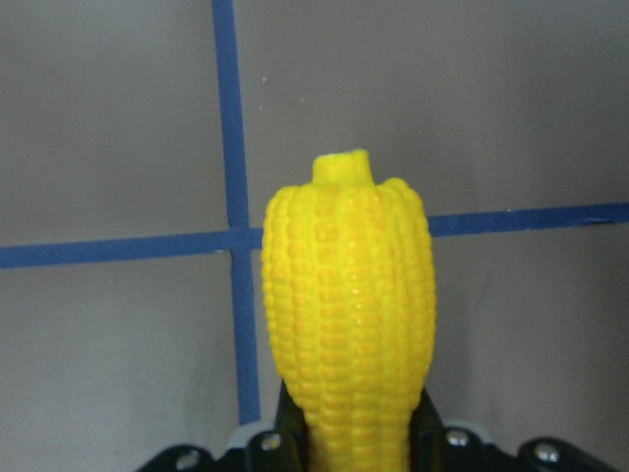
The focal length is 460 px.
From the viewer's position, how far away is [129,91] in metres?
0.212

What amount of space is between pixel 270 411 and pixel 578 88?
21.1 cm

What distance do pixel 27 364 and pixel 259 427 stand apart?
0.476 ft

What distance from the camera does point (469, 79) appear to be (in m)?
0.216

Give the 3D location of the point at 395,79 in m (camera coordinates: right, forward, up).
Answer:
(0.038, 0.215, 0.075)

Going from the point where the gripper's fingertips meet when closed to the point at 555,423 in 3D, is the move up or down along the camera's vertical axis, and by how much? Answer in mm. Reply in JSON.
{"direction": "down", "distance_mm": 30}

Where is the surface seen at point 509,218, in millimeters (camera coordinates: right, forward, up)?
(92, 216, 9)

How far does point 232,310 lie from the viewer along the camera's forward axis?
0.211 meters

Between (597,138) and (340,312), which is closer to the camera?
(340,312)

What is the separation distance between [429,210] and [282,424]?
0.128 meters

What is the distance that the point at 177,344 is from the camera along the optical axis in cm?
21.0

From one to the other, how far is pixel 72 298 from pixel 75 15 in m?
0.132

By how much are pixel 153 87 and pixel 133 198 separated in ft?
0.173

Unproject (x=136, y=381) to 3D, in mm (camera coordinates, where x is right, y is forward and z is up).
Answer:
(-82, 209, -66)

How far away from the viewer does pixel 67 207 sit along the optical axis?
210mm

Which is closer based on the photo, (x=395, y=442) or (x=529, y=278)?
(x=395, y=442)

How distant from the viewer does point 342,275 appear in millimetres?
126

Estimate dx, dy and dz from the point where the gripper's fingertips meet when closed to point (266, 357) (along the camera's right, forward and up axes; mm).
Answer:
(-35, 51, 2)

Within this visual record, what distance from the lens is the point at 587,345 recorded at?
8.54 inches

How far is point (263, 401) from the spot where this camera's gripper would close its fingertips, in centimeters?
6.5

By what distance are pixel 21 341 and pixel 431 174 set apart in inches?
8.06

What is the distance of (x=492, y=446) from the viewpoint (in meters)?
0.114

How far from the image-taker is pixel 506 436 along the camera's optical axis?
0.215 m

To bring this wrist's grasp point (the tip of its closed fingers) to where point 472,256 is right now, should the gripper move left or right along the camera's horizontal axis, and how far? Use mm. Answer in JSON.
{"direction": "right", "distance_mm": 62}
